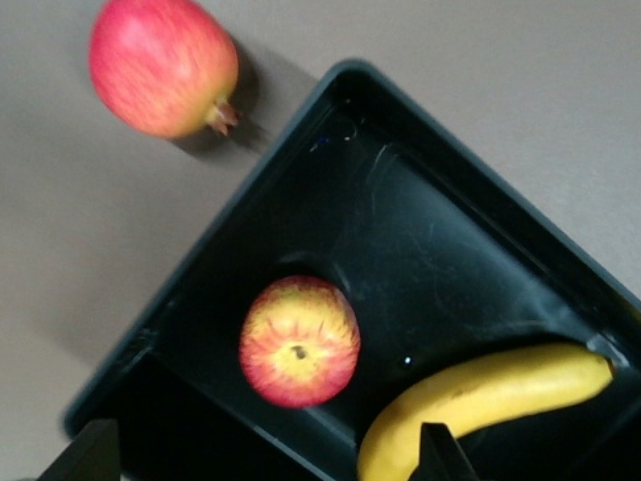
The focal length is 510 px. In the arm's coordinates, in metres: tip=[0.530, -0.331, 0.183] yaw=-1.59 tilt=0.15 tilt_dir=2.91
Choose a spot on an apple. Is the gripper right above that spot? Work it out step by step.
Apple: pixel (301, 338)
Spot straight below the gripper: (289, 318)
Error right in the picture ≈ 0.007 m
Error up in the picture ≈ -0.011 m
Picture right, in the arm's axes = (cos(yaw), sin(yaw)) = (cos(-1.59), sin(-1.59)) = (-0.019, -1.000)
Picture up, in the arm's axes = (-sin(yaw), cos(yaw)) = (1.000, -0.019)
Move = error right × picture right + error up × picture up = 0.007 × (-0.019, -1.000) + (-0.011) × (1.000, -0.019) = (-0.011, -0.007) m
New position = tip + move = (0.530, -0.331) + (-0.011, -0.007) = (0.519, -0.338) m
Length of the move = √((-0.011)² + (-0.007)²) = 0.013 m
Lined up (within 0.02 m)? 0.013 < 0.02, so yes
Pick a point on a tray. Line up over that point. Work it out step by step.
Tray: pixel (366, 199)
Spot straight below the gripper: (289, 318)
Error right in the picture ≈ 0.048 m
Error up in the picture ≈ 0.058 m
Picture right, in the arm's axes = (cos(yaw), sin(yaw)) = (cos(-1.59), sin(-1.59)) = (-0.019, -1.000)
Picture up, in the arm's axes = (-sin(yaw), cos(yaw)) = (1.000, -0.019)
Move = error right × picture right + error up × picture up = 0.048 × (-0.019, -1.000) + 0.058 × (1.000, -0.019) = (0.057, -0.049) m
New position = tip + move = (0.530, -0.331) + (0.057, -0.049) = (0.587, -0.380) m
Length of the move = √(0.057² + (-0.049)²) = 0.075 m
Lined up before the move (within 0.02 m)? 0.075 ≥ 0.02, so no
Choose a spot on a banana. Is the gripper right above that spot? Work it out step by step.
Banana: pixel (495, 389)
Spot straight below the gripper: (289, 318)
Error right in the picture ≈ 0.126 m
Error up in the picture ≈ -0.058 m
Picture right, in the arm's axes = (cos(yaw), sin(yaw)) = (cos(-1.59), sin(-1.59)) = (-0.019, -1.000)
Picture up, in the arm's axes = (-sin(yaw), cos(yaw)) = (1.000, -0.019)
Move = error right × picture right + error up × picture up = 0.126 × (-0.019, -1.000) + (-0.058) × (1.000, -0.019) = (-0.060, -0.125) m
New position = tip + move = (0.530, -0.331) + (-0.060, -0.125) = (0.470, -0.456) m
Length of the move = √((-0.060)² + (-0.125)²) = 0.139 m
Lined up (within 0.02 m)? 0.139 ≥ 0.02, so no
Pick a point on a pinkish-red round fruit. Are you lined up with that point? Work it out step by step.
Pinkish-red round fruit: pixel (162, 61)
Spot straight below the gripper: (289, 318)
Error right in the picture ≈ -0.057 m
Error up in the picture ≈ 0.135 m
Picture right, in the arm's axes = (cos(yaw), sin(yaw)) = (cos(-1.59), sin(-1.59)) = (-0.019, -1.000)
Picture up, in the arm's axes = (-sin(yaw), cos(yaw)) = (1.000, -0.019)
Move = error right × picture right + error up × picture up = -0.057 × (-0.019, -1.000) + 0.135 × (1.000, -0.019) = (0.136, 0.054) m
New position = tip + move = (0.530, -0.331) + (0.136, 0.054) = (0.666, -0.277) m
Length of the move = √(0.136² + 0.054²) = 0.146 m
Lined up (within 0.02 m)? 0.146 ≥ 0.02, so no
